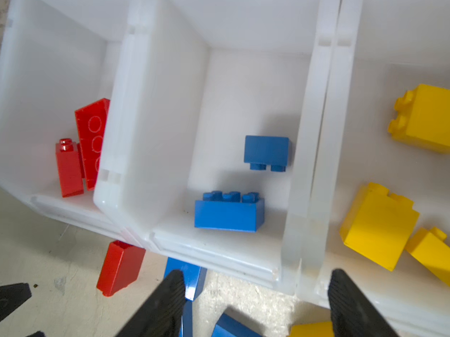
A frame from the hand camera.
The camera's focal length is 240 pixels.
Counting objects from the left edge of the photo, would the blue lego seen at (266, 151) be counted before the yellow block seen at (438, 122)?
yes
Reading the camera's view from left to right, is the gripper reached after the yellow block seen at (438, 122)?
no
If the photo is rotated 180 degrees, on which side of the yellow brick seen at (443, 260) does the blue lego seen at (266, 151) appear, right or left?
right
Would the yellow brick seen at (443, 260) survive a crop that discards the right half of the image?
no
